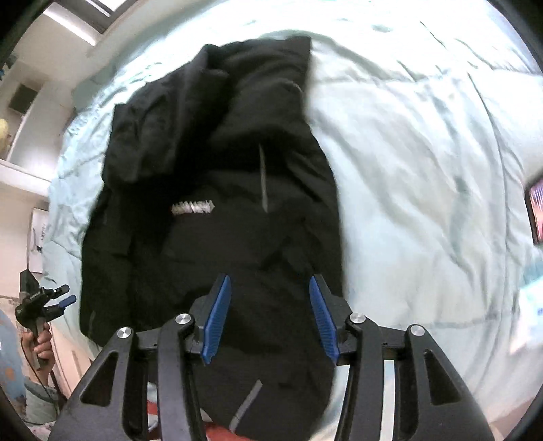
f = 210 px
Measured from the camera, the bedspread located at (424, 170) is 15.9 cm away.
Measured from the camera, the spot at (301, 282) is 18.7 cm away.
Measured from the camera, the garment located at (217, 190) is 24.1 cm away.
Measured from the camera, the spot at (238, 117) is 22.3 cm away.
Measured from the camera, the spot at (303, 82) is 22.9 cm away.
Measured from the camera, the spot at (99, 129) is 45.7 cm away.
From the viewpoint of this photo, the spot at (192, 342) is 6.7 cm away.
